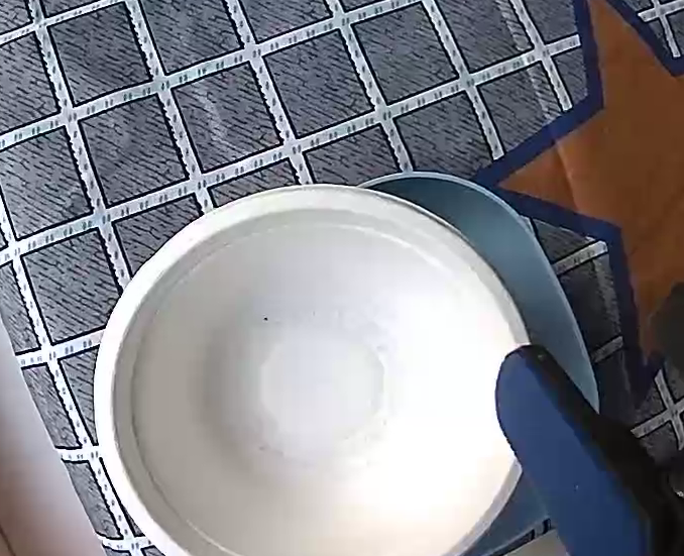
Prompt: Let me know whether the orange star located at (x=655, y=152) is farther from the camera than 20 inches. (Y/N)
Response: N

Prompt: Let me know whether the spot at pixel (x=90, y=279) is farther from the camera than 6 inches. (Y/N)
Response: Y

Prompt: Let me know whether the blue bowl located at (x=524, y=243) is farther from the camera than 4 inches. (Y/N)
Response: Y

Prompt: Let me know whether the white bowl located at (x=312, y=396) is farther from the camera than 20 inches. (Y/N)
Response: N

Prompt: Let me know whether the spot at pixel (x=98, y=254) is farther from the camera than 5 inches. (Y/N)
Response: Y

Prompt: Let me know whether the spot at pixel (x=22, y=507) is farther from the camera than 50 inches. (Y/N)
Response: N

